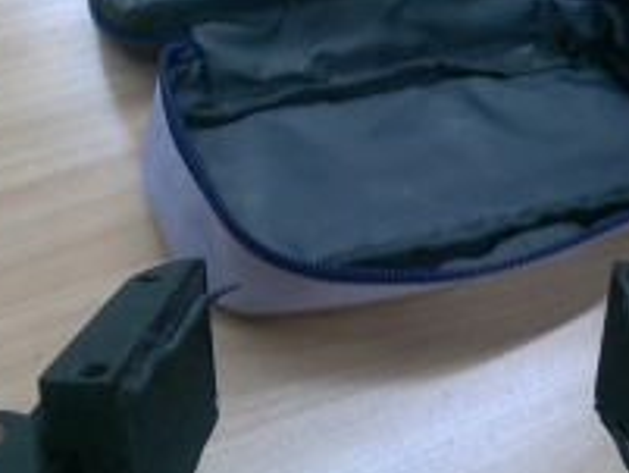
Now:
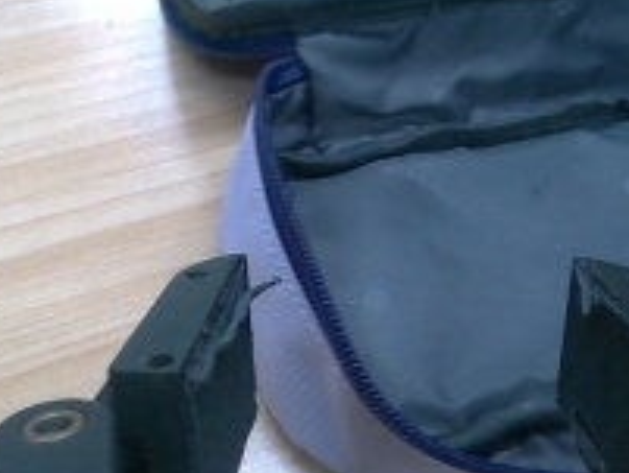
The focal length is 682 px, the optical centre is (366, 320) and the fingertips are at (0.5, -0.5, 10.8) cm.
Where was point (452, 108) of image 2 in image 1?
[313, 74]
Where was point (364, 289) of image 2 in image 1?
[249, 194]
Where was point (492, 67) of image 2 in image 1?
[341, 44]
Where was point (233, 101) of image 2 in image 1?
[149, 81]
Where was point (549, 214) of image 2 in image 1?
[389, 144]
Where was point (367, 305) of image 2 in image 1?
[251, 203]
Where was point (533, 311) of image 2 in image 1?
[376, 206]
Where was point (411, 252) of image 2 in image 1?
[284, 171]
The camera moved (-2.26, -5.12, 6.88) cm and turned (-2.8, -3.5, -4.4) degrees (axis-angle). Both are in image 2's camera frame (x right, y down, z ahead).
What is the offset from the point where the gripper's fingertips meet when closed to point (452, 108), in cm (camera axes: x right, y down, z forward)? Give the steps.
In image 1: (313, 74)
Lens distortion: small
With the camera's turn undone = (313, 74) rotated by (2.8, 3.5, 4.4) degrees = (375, 34)
Parallax in x = 375 − 452 = -77 px
Pixels from centre = 375 − 366 = 9 px
Depth = (focal length × move right − pixels from centre × move ahead) ÷ parallax = (682 × (-2.26) − 9 × 6.88) ÷ (-77) = (-1541.32 − 61.92) ÷ (-77) = -1603.24 ÷ (-77) = 20.8 cm
Right of the camera = (x − centre x) × depth ÷ focal length = (452 − 366) × 20.8 ÷ 682 = 2.6 cm
Down from the camera = (y − centre y) × depth ÷ focal length = (108 − 320) × 20.8 ÷ 682 = -6.5 cm
Offset = (right, down, depth) − fingertips = (2.6, -6.5, 20.8) − (0.5, -0.5, 10.8) = (2.1, -6.0, 10.0) cm
Is that point where the fingertips would close? no
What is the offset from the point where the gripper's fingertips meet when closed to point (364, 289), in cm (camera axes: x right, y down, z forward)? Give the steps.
In image 1: (249, 194)
Lens distortion: small
With the camera's turn undone = (249, 194) rotated by (2.8, 3.5, 4.4) degrees = (302, 153)
Parallax in y = 153 − 289 = -136 px
Pixels from centre = 153 − 320 = -167 px
Depth = (focal length × move down − pixels from centre × move ahead) ÷ parallax = (682 × (-5.12) − (-167) × 6.88) ÷ (-136) = (-3491.84 − (-1148.96)) ÷ (-136) = -2342.88 ÷ (-136) = 17.2 cm
Right of the camera = (x − centre x) × depth ÷ focal length = (364 − 366) × 17.2 ÷ 682 = -0.1 cm
Down from the camera = (y − centre y) × depth ÷ focal length = (289 − 320) × 17.2 ÷ 682 = -0.8 cm
Offset = (right, down, depth) − fingertips = (-0.1, -0.8, 17.2) − (0.5, -0.5, 10.8) = (-0.6, -0.3, 6.4) cm
Is that point where the fingertips would close? no
